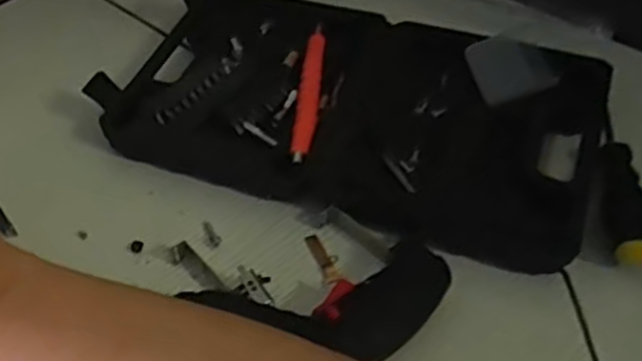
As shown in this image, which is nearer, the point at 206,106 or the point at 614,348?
the point at 614,348

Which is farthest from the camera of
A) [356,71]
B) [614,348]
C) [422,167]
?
[356,71]

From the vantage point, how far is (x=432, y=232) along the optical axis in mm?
500

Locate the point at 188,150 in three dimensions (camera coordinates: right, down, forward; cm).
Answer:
(-10.0, -2.3, 54.0)

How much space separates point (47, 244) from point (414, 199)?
255mm

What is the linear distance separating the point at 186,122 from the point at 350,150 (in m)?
0.125

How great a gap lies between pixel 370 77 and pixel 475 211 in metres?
0.149

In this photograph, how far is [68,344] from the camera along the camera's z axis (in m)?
0.292

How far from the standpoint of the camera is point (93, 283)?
319mm

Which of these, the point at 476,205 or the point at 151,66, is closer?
the point at 476,205

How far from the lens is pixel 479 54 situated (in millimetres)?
597

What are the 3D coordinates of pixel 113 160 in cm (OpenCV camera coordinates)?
(-15.7, -1.6, 53.5)

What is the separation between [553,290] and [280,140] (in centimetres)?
20.7

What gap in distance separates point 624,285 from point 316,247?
189 millimetres

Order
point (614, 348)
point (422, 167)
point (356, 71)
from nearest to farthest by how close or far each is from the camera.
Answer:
point (614, 348), point (422, 167), point (356, 71)

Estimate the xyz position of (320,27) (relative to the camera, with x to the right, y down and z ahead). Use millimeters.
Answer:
(-3, -128, 632)

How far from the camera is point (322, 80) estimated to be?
1.925ft

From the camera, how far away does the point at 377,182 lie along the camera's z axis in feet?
1.727

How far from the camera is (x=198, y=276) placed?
1.546 feet

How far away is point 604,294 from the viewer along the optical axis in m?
0.487

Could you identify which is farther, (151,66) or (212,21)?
(212,21)

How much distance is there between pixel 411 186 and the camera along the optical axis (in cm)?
52.6

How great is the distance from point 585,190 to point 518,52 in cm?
14.0
